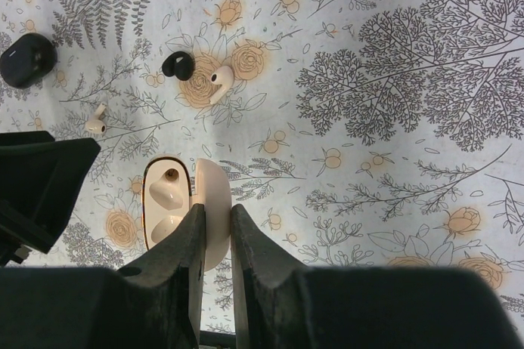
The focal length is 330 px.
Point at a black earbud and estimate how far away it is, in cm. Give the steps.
Pixel: (178, 66)
Endpoints: (164, 61), (194, 69)
Apparent size = sqrt((194 - 164)^2 + (69 - 61)^2) = 31 px
Real size ≈ 2.6 cm
Depth = focal length * real size / apparent size = 330 * 2.6 / 31 = 27.7 cm
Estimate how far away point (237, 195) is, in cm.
27.6
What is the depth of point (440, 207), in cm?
22.1
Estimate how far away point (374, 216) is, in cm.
23.8
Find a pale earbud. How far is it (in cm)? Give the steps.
Pixel: (222, 77)
Endpoints: (221, 97), (223, 66)
Apparent size = sqrt((223 - 221)^2 + (97 - 66)^2) = 31 px
Real size ≈ 2.4 cm
Depth = focal length * real size / apparent size = 330 * 2.4 / 31 = 25.5 cm
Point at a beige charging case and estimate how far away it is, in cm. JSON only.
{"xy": [166, 199], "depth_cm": 15.5}
